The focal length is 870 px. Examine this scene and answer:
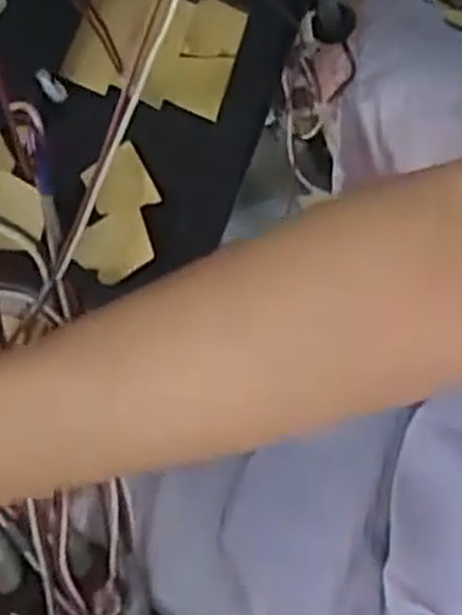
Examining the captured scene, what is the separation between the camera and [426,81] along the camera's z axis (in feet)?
2.013

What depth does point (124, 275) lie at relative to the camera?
0.418 metres

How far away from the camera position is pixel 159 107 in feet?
1.496

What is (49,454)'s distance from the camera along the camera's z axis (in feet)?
1.002

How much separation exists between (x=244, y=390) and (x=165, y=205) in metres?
0.161

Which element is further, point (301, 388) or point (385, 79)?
point (385, 79)

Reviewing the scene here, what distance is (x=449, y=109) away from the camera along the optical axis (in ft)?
1.981

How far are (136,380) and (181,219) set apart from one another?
14.8 cm

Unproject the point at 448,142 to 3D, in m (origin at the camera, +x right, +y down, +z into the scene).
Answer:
(0.153, -0.118, 0.610)

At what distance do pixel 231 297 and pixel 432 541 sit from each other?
16.0cm

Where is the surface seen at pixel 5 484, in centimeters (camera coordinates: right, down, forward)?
(-7.7, 5.9, 30.9)

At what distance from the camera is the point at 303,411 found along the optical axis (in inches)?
11.77

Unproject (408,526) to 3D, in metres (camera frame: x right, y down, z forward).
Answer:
(0.075, 0.091, 0.398)

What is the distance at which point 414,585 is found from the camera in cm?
39.2

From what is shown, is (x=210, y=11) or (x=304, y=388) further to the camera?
(x=210, y=11)

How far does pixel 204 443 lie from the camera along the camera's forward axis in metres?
0.303

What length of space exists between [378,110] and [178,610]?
14.21 inches

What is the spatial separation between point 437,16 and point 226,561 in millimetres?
431

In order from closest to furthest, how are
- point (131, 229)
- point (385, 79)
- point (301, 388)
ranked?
1. point (301, 388)
2. point (131, 229)
3. point (385, 79)

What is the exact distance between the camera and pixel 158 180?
435 mm

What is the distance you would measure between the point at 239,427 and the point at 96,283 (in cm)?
13.7

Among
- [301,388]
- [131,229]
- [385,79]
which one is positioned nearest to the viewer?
[301,388]
